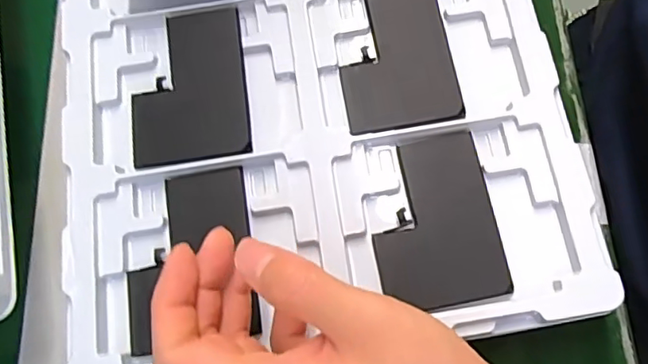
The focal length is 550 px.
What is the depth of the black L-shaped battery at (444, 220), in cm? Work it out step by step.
Edges: (412, 141), (453, 308)
Real size ≈ 9.3 cm
Size in pixels = √((453 − 412)² + (308 − 141)²) = 172 px
Depth = focal length × real size / size in pixels = 550 × 9.3 / 172 = 29.7 cm
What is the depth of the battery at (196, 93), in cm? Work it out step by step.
Edges: (191, 13), (191, 162)
Real size ≈ 8.7 cm
Size in pixels = 162 − 13 = 149 px
Depth = focal length × real size / size in pixels = 550 × 8.7 / 149 = 32.1 cm
